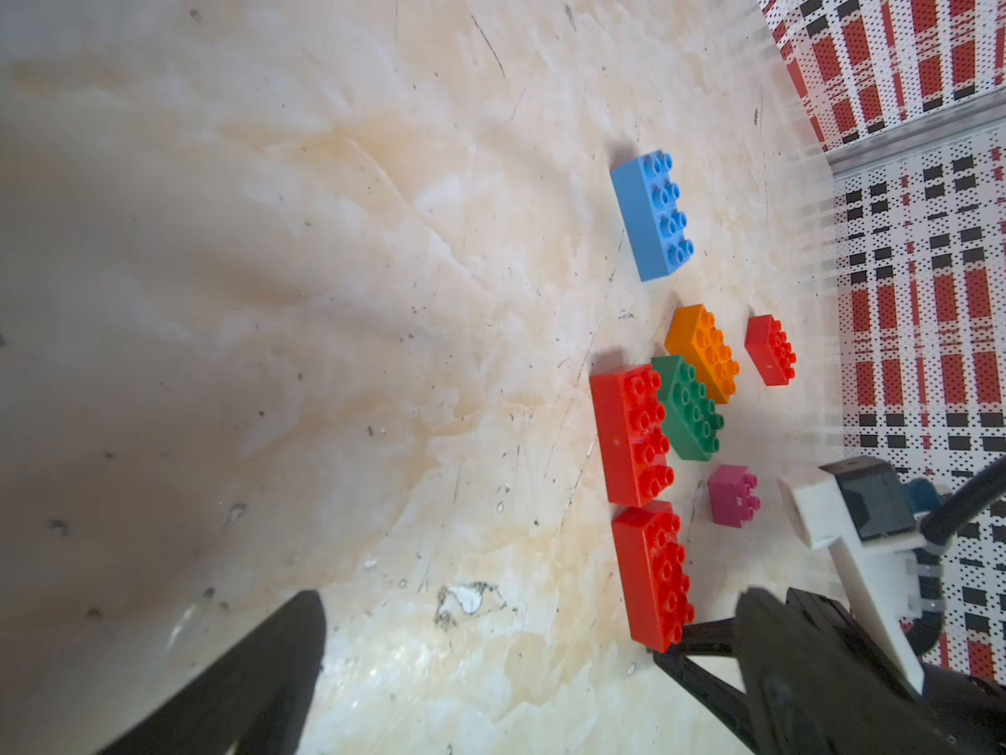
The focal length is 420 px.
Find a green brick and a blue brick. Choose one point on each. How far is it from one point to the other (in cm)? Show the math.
Green brick: at (692, 426), depth ≈ 25.5 cm
Blue brick: at (646, 195), depth ≈ 23.6 cm
Difference across the image ≈ 12.7 cm
Depth difference = 25.5 - 23.6 = 1.9 cm
Distance = √(difference across the image² + depth difference²) = √(12.7² + 1.9²) = 12.8 cm
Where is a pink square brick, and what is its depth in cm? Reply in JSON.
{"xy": [734, 501], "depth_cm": 29.9}
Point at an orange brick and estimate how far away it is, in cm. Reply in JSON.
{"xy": [696, 341], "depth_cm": 26.6}
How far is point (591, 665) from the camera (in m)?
0.20
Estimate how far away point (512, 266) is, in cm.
18.4
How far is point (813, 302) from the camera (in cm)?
56.0
